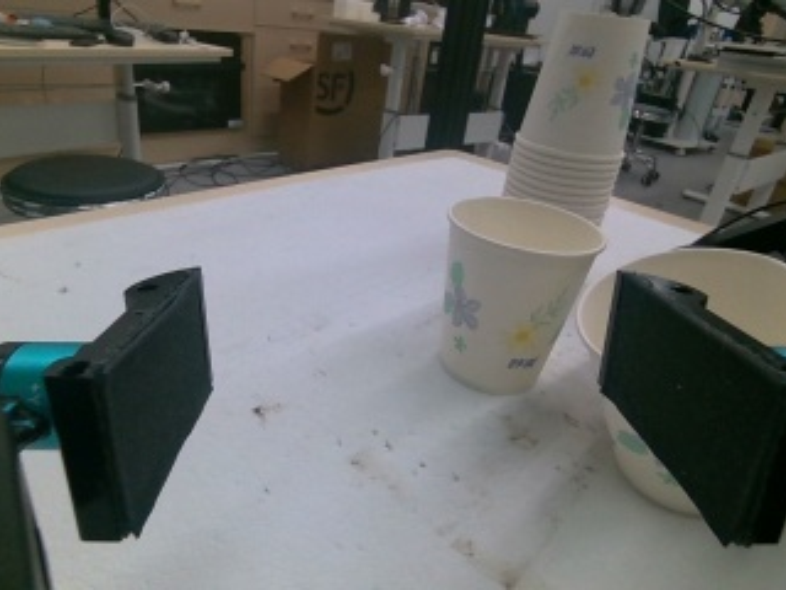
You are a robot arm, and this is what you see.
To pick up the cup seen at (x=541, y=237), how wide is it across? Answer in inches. Approximately 2.2 inches
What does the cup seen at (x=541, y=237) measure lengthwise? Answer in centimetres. Approximately 9.8 centimetres
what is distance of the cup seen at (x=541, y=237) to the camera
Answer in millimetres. Approximately 278 millimetres
